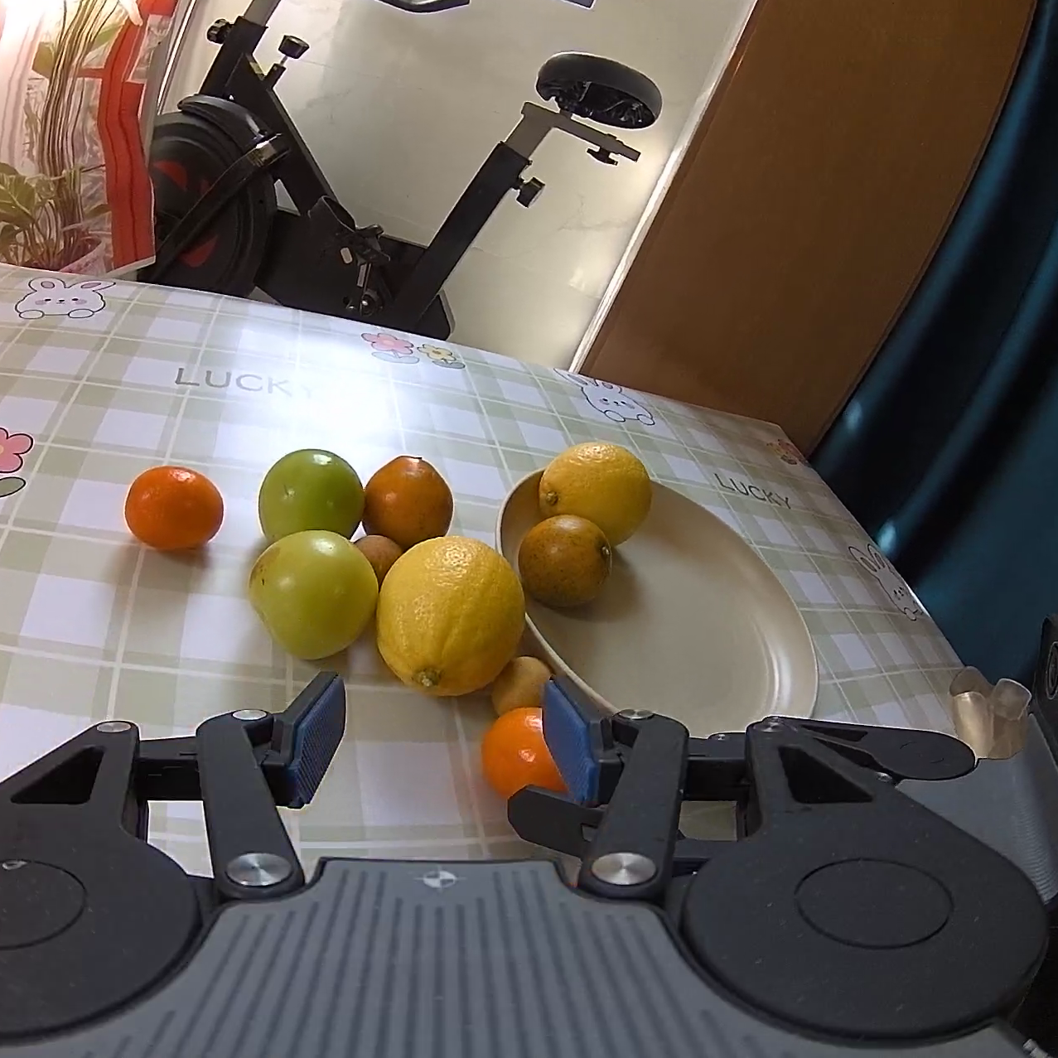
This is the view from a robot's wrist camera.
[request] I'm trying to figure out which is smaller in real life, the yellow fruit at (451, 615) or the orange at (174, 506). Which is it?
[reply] The orange
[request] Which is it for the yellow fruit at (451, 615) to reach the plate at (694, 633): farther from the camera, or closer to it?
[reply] Farther
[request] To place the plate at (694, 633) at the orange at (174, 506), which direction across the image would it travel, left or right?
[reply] Left
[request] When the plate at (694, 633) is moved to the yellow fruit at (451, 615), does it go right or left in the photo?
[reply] Left
